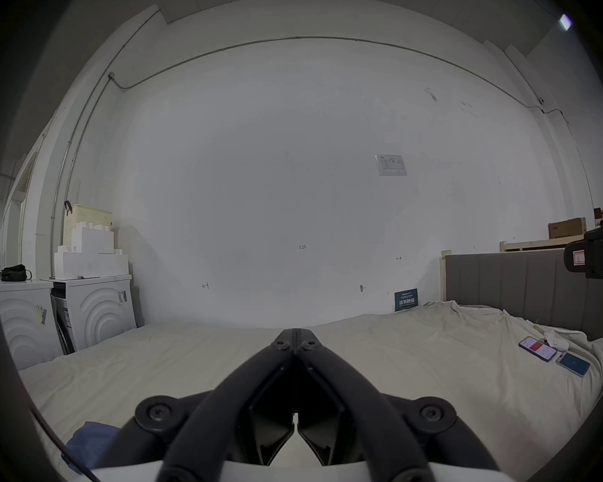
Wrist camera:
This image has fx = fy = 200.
> Find the distance between the surface at (x=181, y=365) and the camera. (in centimetres)
approx. 56.7 centimetres
> At what distance from the camera does the surface at (x=362, y=127) appear? (in centimetres)
approx. 124.7 centimetres
> Looking at this photo, would you say the surface at (x=452, y=357) is nearer to the camera than the surface at (x=225, y=80)?
yes
> what depth is the surface at (x=386, y=354) at
(in centimetres)
approx. 60.8 centimetres
